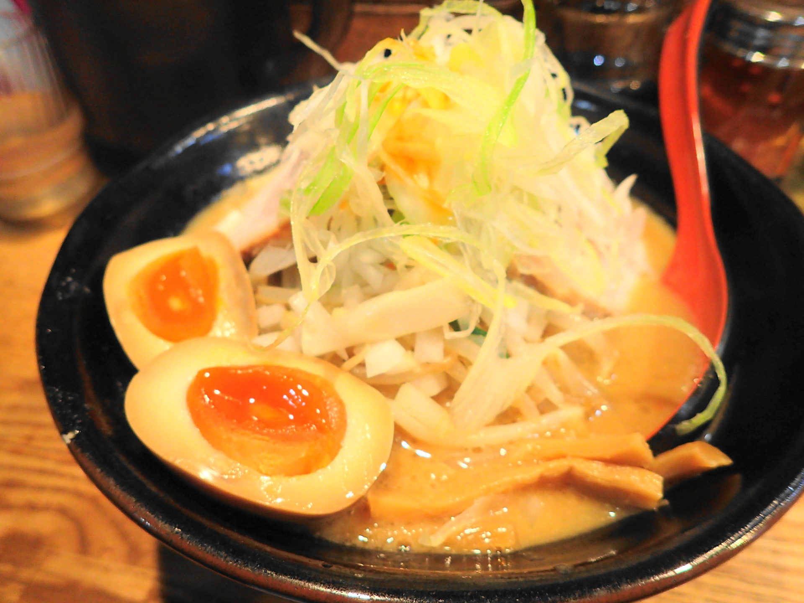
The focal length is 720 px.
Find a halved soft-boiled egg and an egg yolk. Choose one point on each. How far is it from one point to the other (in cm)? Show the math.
Halved soft-boiled egg: pixel (263, 426), depth ≈ 14.2 cm
Egg yolk: pixel (269, 416), depth ≈ 14.3 cm
Offset across the image ≈ 0.2 cm
Depth offset = 14.3 - 14.2 = 0.1 cm
Straight-line distance = √(offset across the image² + depth offset²) = √(0.2² + 0.1²) = 0.2 cm
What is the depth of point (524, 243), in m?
0.165
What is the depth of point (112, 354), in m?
0.165
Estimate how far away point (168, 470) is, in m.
0.141
